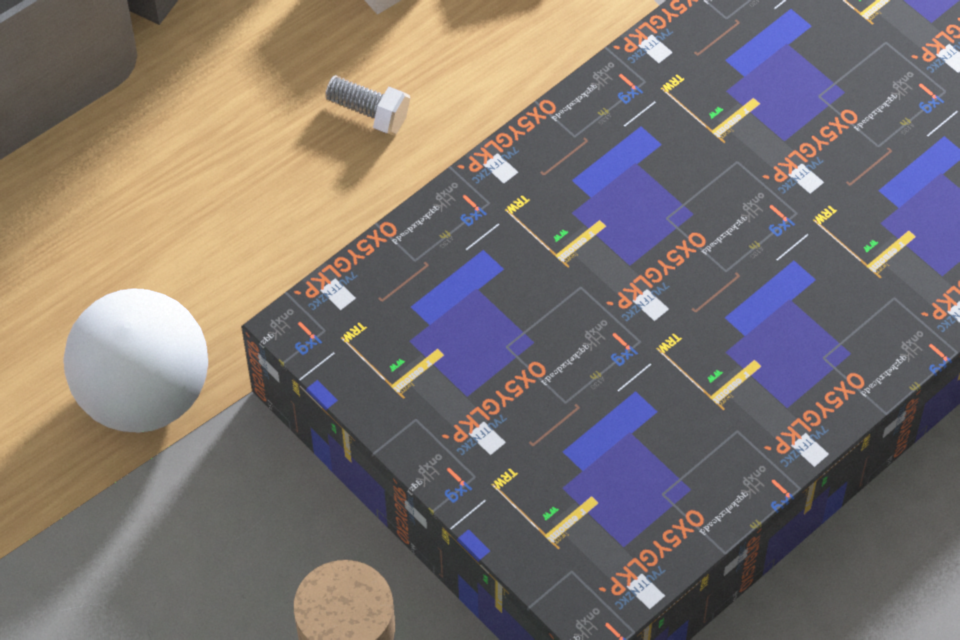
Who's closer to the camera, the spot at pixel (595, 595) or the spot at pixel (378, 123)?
The spot at pixel (595, 595).
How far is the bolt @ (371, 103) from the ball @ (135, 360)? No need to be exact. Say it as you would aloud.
Eighteen centimetres.
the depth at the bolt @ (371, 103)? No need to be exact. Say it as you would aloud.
One hundred twenty-one centimetres.
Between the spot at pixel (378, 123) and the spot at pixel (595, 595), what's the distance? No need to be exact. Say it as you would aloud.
Twenty-six centimetres.
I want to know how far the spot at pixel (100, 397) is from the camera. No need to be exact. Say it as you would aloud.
One hundred ten centimetres.
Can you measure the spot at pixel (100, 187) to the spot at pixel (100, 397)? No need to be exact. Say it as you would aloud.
Thirteen centimetres.
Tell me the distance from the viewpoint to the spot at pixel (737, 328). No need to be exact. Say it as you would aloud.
One hundred ten centimetres.
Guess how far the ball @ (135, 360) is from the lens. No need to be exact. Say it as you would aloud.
One hundred ten centimetres.
